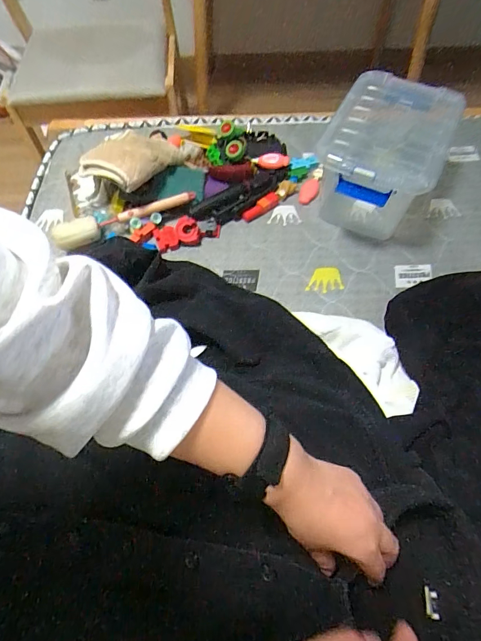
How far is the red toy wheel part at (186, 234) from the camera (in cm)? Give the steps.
Edge pixels: (151, 239), (220, 226)
True size: about 13.5 cm
Size in pixels = sqrt((220 - 151)^2 + (239 - 226)^2) = 70 px
Focal length: about 380 px
Distance = focal length * true size / size in pixels = 380 * 13.5 / 70 = 73.3 cm
